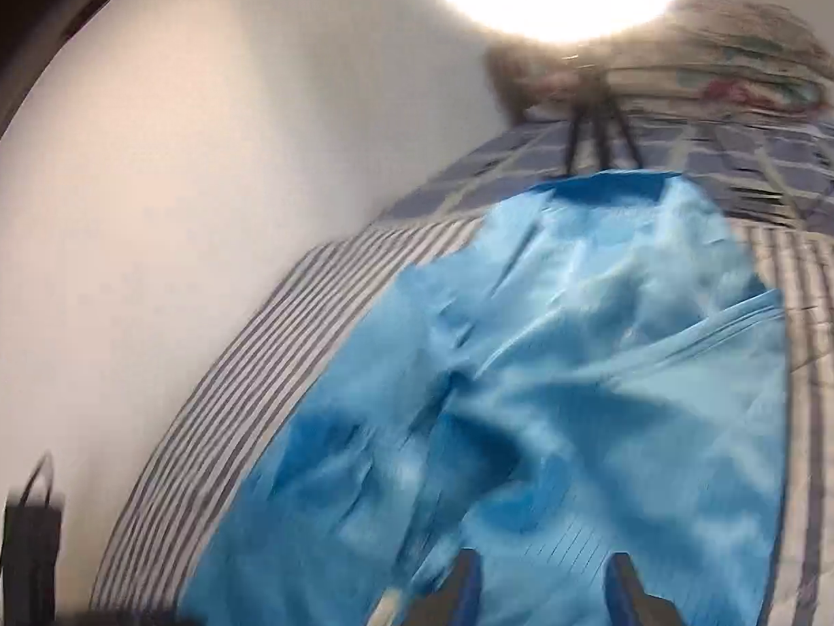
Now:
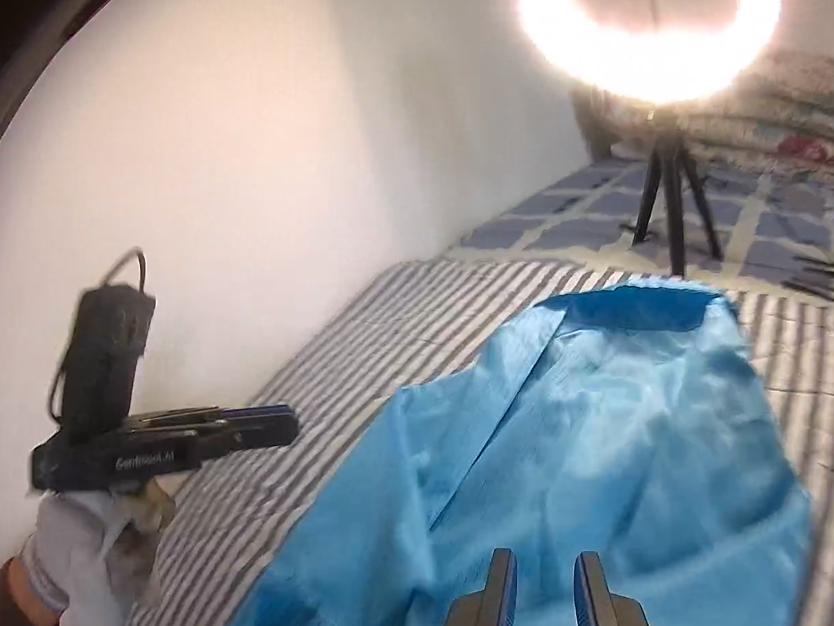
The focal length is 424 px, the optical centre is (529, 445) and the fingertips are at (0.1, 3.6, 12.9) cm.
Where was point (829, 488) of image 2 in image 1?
[813, 402]
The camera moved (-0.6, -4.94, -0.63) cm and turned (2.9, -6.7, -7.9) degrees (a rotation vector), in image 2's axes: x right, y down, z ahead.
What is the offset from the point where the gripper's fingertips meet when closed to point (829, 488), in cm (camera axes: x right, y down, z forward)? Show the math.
Match in image 1: (813, 402)
Lens distortion: too large to triangulate
Depth ≈ 24.6 cm
Right of the camera ≈ 21.5 cm
Down from the camera ≈ 3.1 cm
From the fingertips = (right, down, depth) − fingertips = (21.5, 3.1, 24.6) − (0.1, 3.6, 12.9) = (21.4, -0.5, 11.7) cm
Would closing now pinch that exact spot? no
